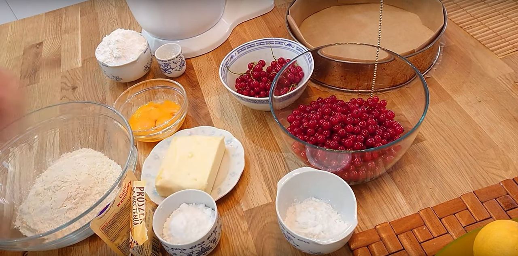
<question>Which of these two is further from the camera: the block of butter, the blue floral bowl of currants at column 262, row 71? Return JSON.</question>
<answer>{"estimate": "blue floral bowl of currants"}</answer>
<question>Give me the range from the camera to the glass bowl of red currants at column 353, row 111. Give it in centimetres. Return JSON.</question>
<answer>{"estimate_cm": 73.7}</answer>
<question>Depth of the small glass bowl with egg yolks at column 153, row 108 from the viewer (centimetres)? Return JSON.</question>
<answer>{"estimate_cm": 85.1}</answer>
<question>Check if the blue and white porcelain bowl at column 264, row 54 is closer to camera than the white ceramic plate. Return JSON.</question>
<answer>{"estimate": false}</answer>
